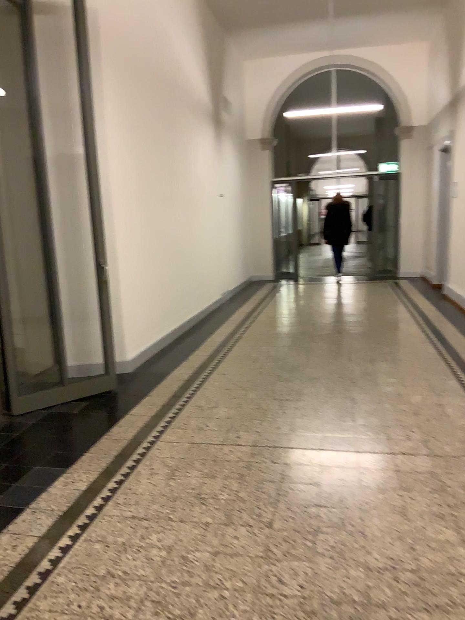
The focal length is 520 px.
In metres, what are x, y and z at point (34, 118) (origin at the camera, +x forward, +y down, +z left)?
(4.32, -1.55, 1.65)

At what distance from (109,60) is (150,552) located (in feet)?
12.7

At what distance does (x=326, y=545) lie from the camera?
7.05ft

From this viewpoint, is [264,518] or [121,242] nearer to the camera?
[264,518]

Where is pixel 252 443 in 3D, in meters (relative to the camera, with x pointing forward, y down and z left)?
(3.14, 0.85, -0.12)

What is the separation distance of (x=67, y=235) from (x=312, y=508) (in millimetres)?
3175

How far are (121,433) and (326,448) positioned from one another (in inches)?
51.1

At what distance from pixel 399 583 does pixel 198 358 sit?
9.99 feet

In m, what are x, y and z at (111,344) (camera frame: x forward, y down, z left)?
(4.25, 0.34, 0.99)

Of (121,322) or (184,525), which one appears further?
(121,322)

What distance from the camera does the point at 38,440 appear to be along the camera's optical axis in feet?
10.6

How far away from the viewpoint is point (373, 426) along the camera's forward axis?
336 cm

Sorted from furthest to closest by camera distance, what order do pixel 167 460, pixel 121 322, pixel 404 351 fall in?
pixel 404 351
pixel 121 322
pixel 167 460

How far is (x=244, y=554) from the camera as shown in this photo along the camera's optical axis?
82.9 inches

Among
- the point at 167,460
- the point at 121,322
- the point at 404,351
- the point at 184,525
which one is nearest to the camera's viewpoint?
the point at 184,525

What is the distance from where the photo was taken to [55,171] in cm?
441

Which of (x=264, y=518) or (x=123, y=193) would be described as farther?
(x=123, y=193)

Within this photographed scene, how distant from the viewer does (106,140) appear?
4.38 meters

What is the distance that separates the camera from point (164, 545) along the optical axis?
2.19 metres

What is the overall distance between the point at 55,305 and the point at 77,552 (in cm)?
274

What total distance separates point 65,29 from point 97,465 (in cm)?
347

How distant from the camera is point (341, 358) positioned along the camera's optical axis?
15.3 ft

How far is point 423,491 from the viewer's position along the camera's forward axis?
2.56 metres
